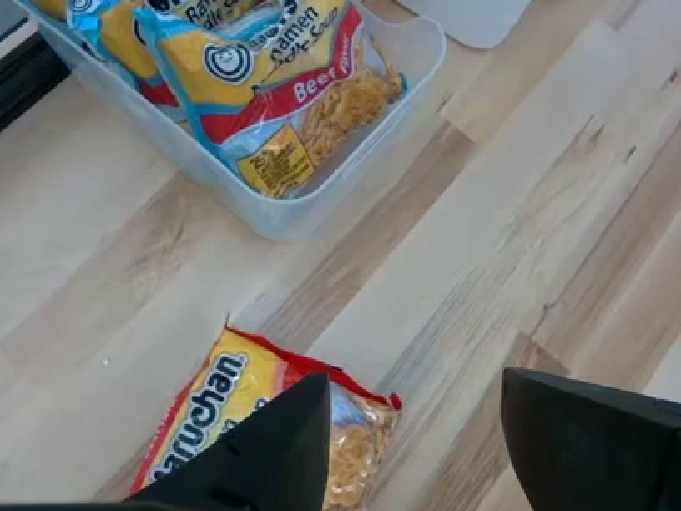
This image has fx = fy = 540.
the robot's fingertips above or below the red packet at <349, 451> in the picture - above
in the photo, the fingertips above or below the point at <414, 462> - above
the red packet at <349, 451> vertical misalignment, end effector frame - 10.7 centimetres down
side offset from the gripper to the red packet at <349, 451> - 1.8 centimetres left
